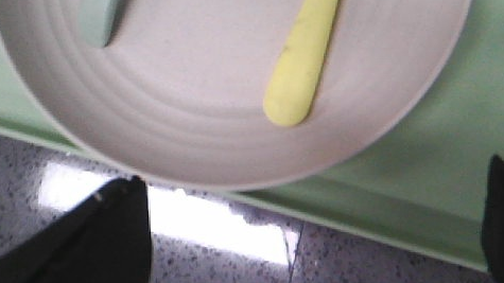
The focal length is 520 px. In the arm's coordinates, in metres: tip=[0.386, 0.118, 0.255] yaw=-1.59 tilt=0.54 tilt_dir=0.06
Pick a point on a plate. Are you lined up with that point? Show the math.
Plate: pixel (163, 103)
Spot straight below the gripper: (329, 185)
Offset right in the image ~ -0.078 m
Offset up in the image ~ 0.041 m
Image right, in the arm's axes = (cos(yaw), sin(yaw)) = (cos(-1.59), sin(-1.59)) = (-0.019, -1.000)
Image up, in the arm's axes = (-sin(yaw), cos(yaw)) = (1.000, -0.019)
Move = offset right * image right + offset up * image up = -0.078 * (-0.019, -1.000) + 0.041 * (1.000, -0.019) = (0.042, 0.077) m
New position = tip + move = (0.386, 0.118) + (0.042, 0.077) = (0.428, 0.195) m
Length of the move = sqrt(0.042**2 + 0.077**2) = 0.088 m
Lined up (within 0.02 m)? 0.088 >= 0.02, so no
